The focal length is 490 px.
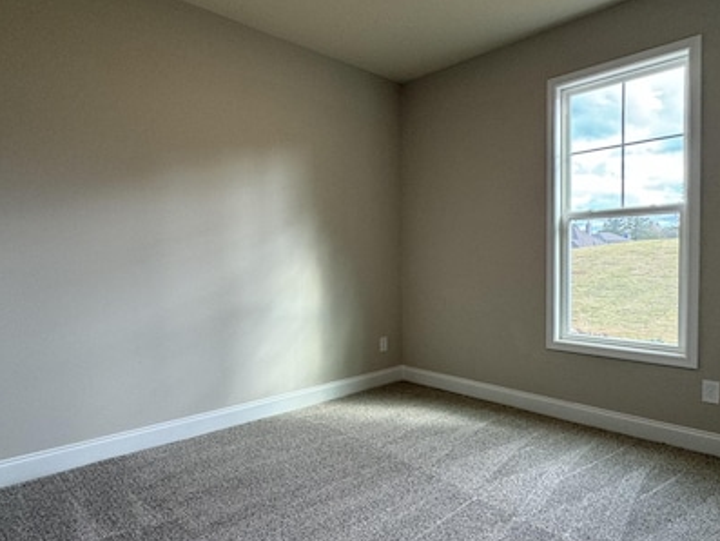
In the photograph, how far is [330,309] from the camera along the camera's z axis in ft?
13.0

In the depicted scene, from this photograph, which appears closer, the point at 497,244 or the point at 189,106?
the point at 189,106

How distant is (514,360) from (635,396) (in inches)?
33.6

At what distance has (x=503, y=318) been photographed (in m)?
3.75

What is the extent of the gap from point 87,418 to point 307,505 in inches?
54.0

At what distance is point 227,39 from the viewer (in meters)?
3.28

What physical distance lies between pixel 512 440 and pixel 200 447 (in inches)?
74.9

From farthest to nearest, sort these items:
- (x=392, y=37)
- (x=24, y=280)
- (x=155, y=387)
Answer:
1. (x=392, y=37)
2. (x=155, y=387)
3. (x=24, y=280)

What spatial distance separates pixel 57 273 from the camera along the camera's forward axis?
2.60m

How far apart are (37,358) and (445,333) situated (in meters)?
2.91

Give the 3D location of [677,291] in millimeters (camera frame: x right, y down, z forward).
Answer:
(1877, 125, 2892)

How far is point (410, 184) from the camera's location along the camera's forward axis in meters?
4.41

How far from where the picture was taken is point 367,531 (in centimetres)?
203

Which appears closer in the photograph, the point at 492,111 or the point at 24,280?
the point at 24,280

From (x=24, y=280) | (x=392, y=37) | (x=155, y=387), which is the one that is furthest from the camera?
(x=392, y=37)

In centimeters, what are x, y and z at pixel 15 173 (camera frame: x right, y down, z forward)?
(-175, -49, 248)

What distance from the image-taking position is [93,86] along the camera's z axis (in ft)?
8.88

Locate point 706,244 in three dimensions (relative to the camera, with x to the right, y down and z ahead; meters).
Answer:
(1.94, -0.15, 2.74)

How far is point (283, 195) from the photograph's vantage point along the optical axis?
3605mm

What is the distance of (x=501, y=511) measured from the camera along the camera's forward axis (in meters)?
2.18

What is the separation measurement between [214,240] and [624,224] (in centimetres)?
266

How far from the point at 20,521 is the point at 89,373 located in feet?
2.61
